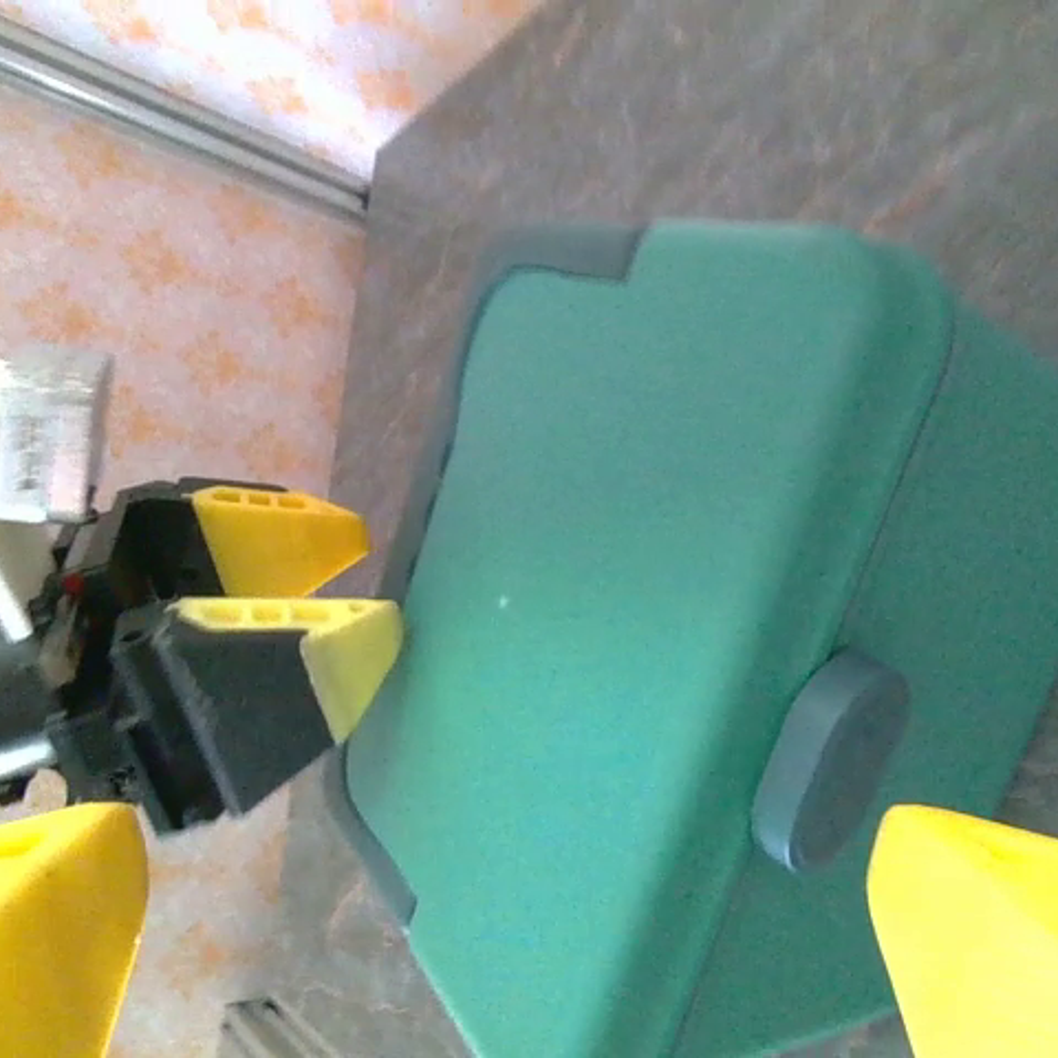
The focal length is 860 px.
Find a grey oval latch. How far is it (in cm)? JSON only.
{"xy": [847, 717], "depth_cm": 17.4}
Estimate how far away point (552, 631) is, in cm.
21.5
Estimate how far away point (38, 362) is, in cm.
22.7
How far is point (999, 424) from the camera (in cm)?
19.5
